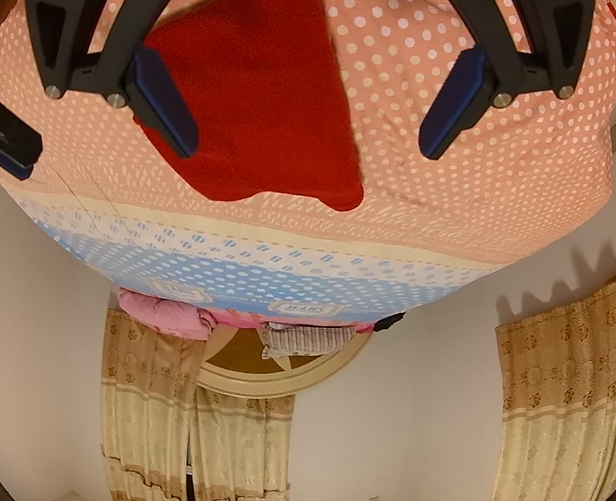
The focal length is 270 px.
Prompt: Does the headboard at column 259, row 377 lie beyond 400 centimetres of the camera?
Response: no

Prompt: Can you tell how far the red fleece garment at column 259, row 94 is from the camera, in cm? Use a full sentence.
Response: The camera sees the red fleece garment at column 259, row 94 at a depth of 19 centimetres.

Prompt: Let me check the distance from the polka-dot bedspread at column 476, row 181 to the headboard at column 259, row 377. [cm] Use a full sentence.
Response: Going straight from the polka-dot bedspread at column 476, row 181 to the headboard at column 259, row 377 covers 185 centimetres.

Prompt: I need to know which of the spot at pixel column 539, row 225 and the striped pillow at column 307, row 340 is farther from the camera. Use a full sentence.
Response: Given the spot at pixel column 539, row 225 and the striped pillow at column 307, row 340, the farther one from the lens is the striped pillow at column 307, row 340.

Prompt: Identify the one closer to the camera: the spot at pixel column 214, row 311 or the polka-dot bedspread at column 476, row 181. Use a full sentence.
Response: The spot at pixel column 214, row 311 and the polka-dot bedspread at column 476, row 181 differ in depth, and the closer of them is the polka-dot bedspread at column 476, row 181.

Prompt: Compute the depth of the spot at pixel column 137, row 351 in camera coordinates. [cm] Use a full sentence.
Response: From the look of it, the spot at pixel column 137, row 351 is 155 centimetres from the camera.

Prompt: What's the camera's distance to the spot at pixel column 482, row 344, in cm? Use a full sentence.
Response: Measured from the camera, the spot at pixel column 482, row 344 is 143 centimetres away.

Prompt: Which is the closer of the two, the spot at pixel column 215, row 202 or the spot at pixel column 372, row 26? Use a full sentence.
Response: Of the spot at pixel column 215, row 202 and the spot at pixel column 372, row 26, the camera is closer to the spot at pixel column 372, row 26.

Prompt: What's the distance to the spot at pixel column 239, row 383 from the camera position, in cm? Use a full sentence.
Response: The estimated depth of the spot at pixel column 239, row 383 from the camera is 169 centimetres.

